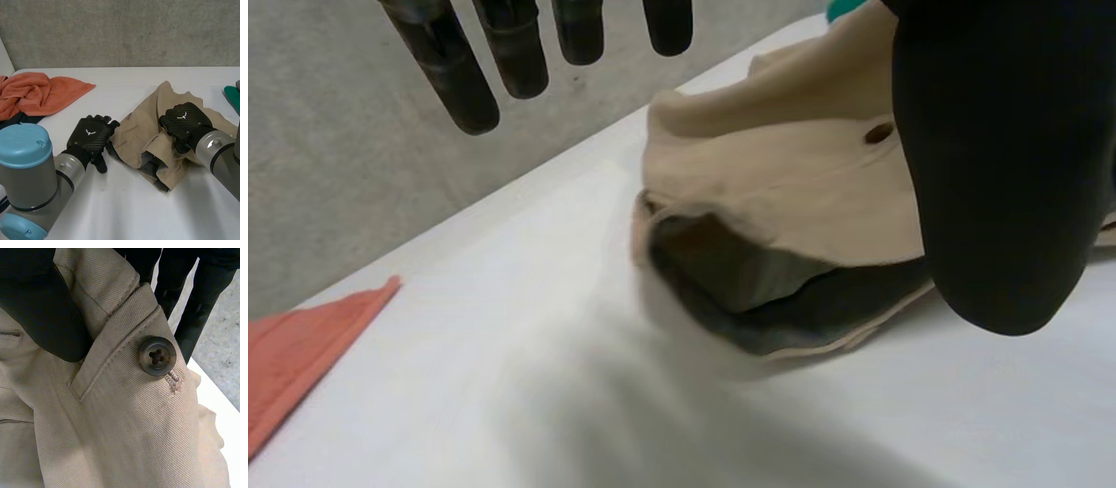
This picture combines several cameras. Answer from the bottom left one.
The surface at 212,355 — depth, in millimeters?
648 mm.

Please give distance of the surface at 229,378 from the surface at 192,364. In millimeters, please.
121 mm.

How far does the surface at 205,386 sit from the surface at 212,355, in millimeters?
118 mm.

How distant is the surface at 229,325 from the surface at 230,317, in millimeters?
22 mm.

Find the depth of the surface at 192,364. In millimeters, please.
644 mm.

